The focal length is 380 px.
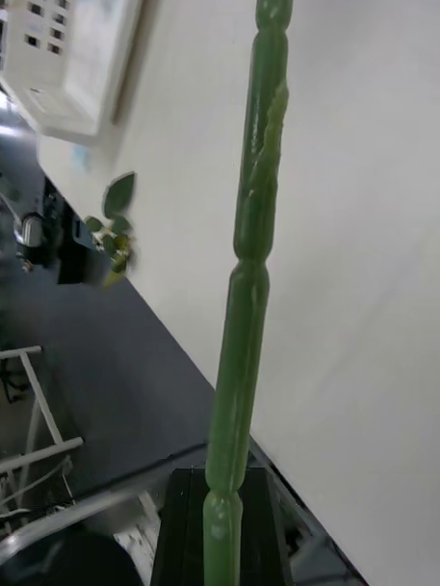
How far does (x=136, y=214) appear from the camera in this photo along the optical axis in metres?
0.591

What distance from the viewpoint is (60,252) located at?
7.753ft

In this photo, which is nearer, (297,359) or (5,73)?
(297,359)

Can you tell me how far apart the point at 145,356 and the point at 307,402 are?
1.706 m

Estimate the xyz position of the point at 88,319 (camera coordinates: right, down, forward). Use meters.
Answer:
(-0.879, 0.180, 2.507)

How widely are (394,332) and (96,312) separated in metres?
2.285

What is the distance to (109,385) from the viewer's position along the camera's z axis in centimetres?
235.2

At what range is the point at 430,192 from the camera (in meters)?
0.283

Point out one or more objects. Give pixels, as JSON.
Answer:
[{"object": "knobbly green stem", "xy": [250, 270]}]

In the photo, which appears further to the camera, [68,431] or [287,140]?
[68,431]

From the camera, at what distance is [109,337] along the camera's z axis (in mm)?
2300

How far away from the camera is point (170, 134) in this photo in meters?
0.509

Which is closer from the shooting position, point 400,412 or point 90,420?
point 400,412

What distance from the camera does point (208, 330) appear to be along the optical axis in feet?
1.590

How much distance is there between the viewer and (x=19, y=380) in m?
3.542

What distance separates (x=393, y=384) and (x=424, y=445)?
0.168 feet

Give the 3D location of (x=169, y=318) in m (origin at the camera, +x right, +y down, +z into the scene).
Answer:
(-0.072, 0.038, 0.547)

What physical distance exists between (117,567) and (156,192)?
0.451 metres
